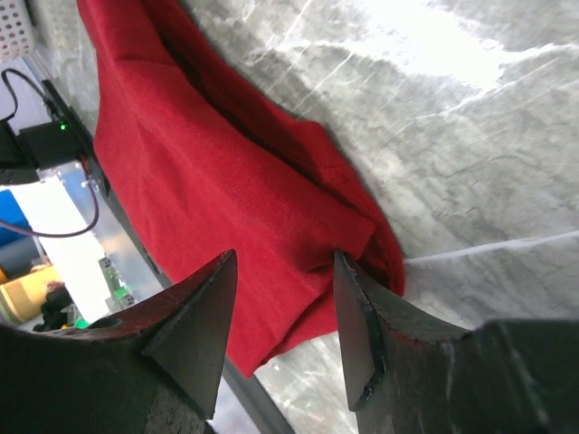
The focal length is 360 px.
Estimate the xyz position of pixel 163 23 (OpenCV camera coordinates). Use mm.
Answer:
(-71, -101, 186)

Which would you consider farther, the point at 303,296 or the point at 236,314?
the point at 236,314

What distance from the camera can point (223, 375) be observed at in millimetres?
470

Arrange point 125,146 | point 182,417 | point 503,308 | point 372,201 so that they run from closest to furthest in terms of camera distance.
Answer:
point 182,417 < point 503,308 < point 372,201 < point 125,146

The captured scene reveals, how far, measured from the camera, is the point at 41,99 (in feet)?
2.221

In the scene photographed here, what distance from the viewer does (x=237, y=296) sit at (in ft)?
0.795

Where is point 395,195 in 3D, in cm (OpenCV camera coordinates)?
(3.8, -0.7, 13.6)

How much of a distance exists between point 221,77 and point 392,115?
9.7cm

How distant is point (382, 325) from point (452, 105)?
0.231 ft

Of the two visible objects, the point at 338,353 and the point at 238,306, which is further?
the point at 238,306

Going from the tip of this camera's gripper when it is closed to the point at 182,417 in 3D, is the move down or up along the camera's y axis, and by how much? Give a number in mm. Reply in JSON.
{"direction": "down", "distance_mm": 29}

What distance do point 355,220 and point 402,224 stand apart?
1.8cm

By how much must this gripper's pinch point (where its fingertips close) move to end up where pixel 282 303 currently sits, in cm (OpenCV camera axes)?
(-0.2, 3.0, 4.8)

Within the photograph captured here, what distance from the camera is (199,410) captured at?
9.5 centimetres

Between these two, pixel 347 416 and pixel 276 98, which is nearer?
pixel 276 98

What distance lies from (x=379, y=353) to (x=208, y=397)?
6.2 centimetres

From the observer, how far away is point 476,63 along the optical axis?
96mm

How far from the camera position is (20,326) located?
7.239 ft

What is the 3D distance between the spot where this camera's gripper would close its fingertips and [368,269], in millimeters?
37

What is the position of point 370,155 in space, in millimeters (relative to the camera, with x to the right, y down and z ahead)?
(28, -23, 137)

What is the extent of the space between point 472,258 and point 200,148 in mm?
115

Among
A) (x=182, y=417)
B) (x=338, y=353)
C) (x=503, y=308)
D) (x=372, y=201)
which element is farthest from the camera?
(x=338, y=353)

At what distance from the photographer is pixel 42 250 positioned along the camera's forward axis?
2391mm

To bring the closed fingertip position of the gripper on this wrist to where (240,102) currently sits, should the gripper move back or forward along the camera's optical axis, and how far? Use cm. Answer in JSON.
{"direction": "forward", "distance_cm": 2.7}

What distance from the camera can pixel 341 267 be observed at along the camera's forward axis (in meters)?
0.125

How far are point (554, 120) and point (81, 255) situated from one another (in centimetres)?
151.5

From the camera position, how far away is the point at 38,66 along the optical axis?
55.4 centimetres
